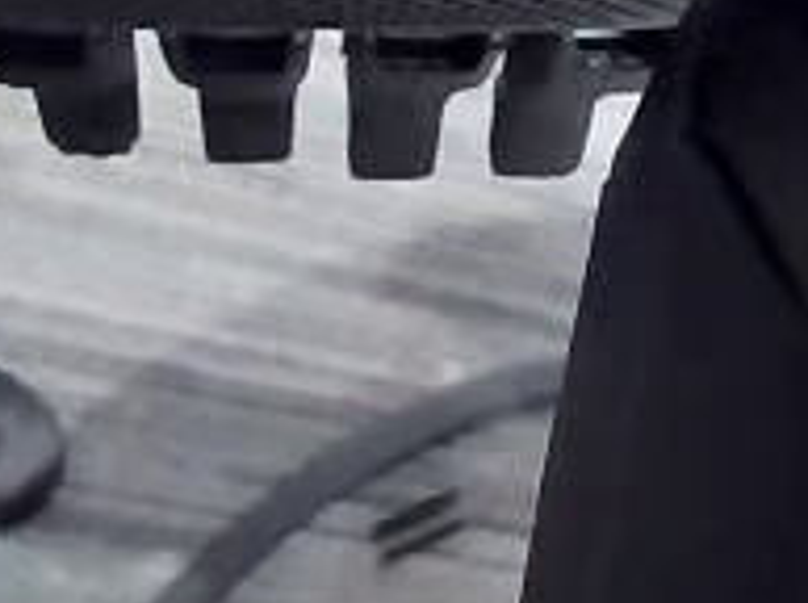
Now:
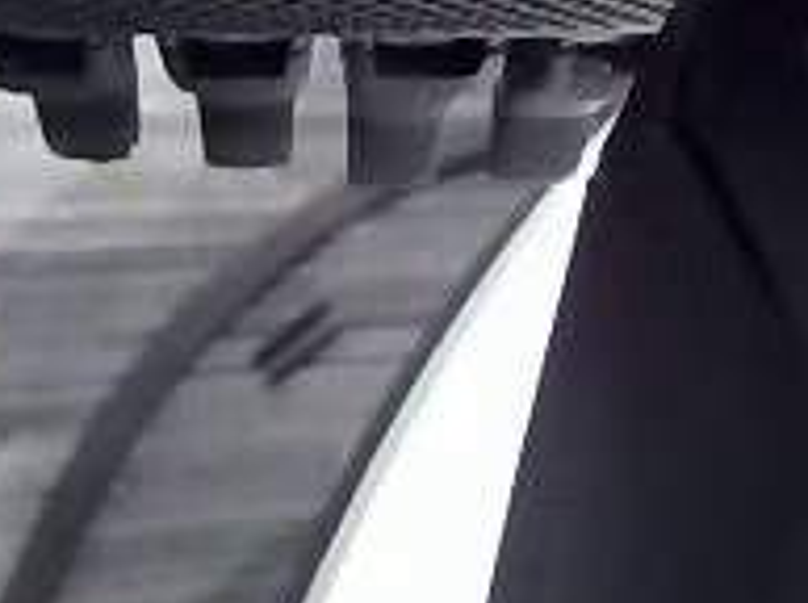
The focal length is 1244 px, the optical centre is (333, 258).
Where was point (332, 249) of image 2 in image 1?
[471, 439]
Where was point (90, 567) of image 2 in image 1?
out of view
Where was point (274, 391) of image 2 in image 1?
[385, 568]
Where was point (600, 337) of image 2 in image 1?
on the gripper
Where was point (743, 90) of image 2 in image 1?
on the gripper
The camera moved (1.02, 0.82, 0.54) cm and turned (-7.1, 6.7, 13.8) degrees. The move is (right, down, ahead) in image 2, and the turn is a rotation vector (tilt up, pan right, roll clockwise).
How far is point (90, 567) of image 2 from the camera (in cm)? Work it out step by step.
Match in image 1: out of view, so can't triangulate
Depth by eye ≈ 60.8 cm
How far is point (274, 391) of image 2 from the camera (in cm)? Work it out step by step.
Match in image 1: (385, 568)
Lens distortion: small
Without the rotation = (385, 568) rotated by (7.1, -6.7, -13.8) degrees = (294, 406)
Parallax in x = 294 - 274 = 20 px
Pixels from centre = 294 - 333 = -39 px
Depth = (focal length · move right - pixels from centre · move ahead) / parallax = (1244 · 1.02 - (-39) · 0.54) / 20 = (1268.88 - (-21.06)) / 20 = 1289.94 / 20 = 64.5 cm
